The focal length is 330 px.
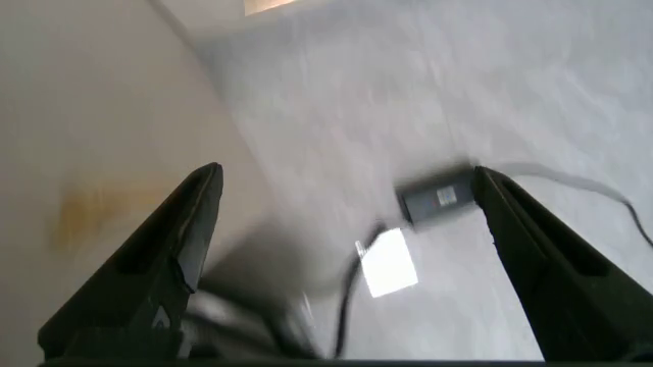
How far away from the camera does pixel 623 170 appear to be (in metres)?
0.785

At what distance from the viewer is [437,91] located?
79.3cm

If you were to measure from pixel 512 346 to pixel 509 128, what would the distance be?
51.4cm

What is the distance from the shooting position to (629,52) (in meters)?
0.793

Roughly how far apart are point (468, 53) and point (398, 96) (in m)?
0.194

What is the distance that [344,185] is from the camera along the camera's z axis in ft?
2.608

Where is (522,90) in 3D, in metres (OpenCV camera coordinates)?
(0.478, -0.222, 0.798)

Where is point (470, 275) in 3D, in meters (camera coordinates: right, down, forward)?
(0.346, 0.221, 0.784)

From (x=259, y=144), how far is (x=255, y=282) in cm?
33.1

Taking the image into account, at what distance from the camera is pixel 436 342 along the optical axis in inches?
31.06

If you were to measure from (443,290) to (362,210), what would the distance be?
269mm

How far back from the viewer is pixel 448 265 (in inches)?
30.93

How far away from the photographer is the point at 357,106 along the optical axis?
791mm

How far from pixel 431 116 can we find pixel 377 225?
0.291 m

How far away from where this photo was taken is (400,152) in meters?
0.796

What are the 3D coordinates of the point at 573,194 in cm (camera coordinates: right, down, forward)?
(59.1, 2.8, 78.3)

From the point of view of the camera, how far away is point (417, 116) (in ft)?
2.614

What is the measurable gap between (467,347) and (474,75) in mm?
645
